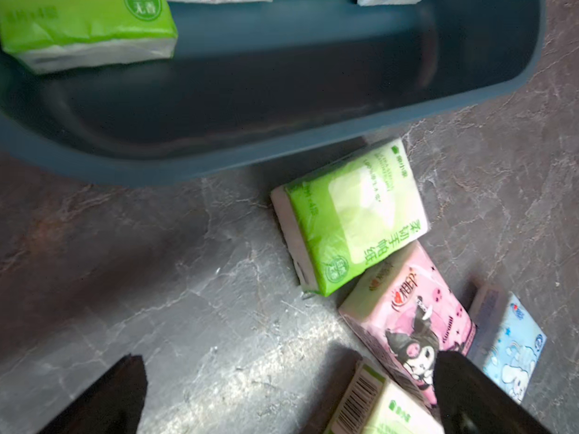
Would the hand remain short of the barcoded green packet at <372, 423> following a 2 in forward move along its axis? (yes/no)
no
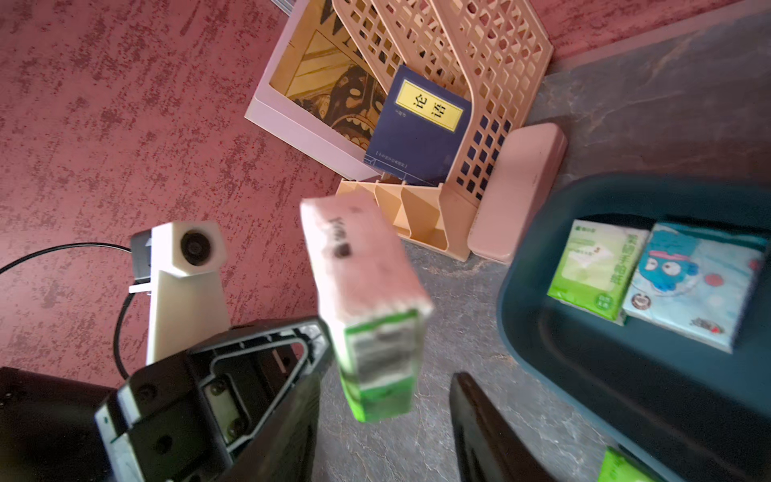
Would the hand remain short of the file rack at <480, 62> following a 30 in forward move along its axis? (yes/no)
no
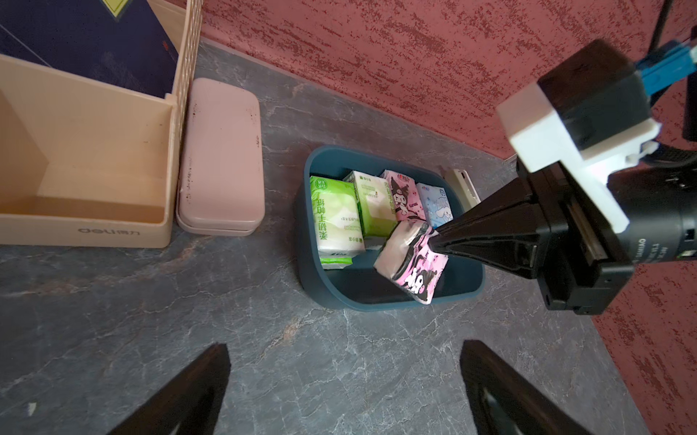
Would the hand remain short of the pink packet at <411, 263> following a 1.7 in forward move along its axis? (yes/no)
yes
